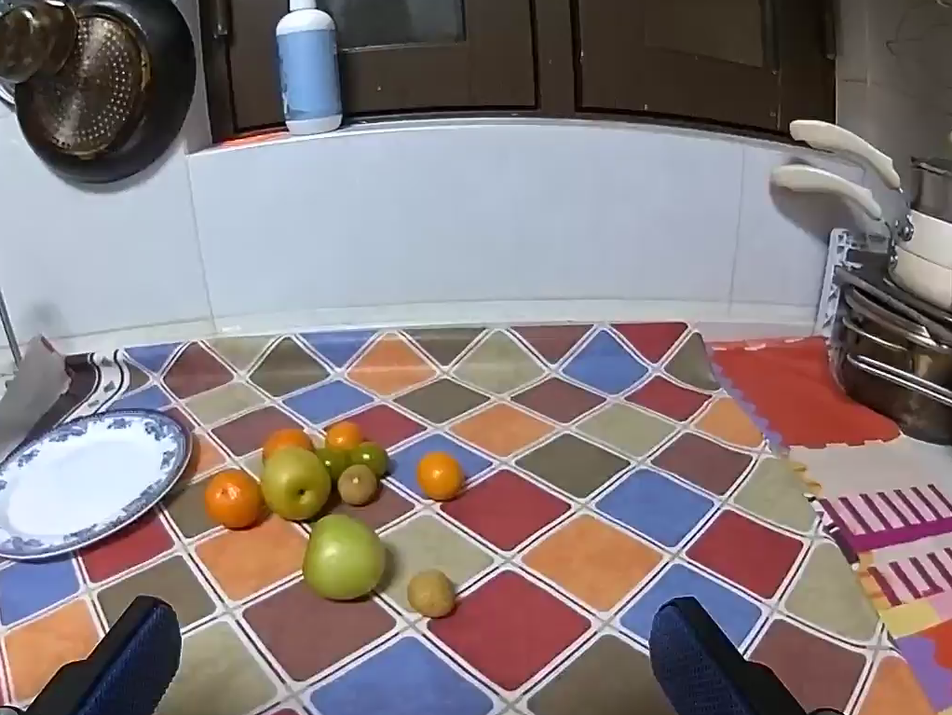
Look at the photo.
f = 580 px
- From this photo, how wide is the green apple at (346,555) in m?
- 0.044 meters
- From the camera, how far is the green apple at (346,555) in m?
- 0.311 meters
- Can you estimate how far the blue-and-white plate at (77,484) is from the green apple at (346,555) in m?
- 0.292 meters
